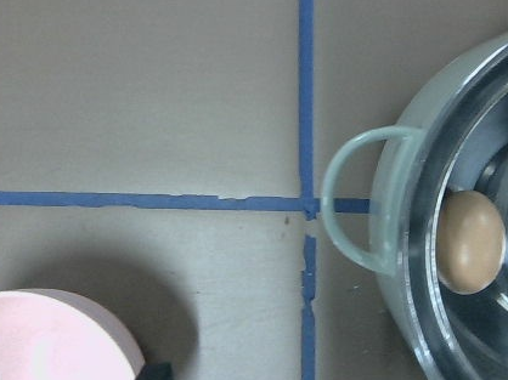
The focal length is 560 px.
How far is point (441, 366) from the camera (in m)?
0.260
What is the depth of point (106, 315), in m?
0.360
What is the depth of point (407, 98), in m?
0.382
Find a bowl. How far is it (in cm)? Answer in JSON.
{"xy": [20, 372], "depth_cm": 40.0}
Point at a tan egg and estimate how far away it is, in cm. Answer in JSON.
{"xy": [470, 226], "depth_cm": 30.7}
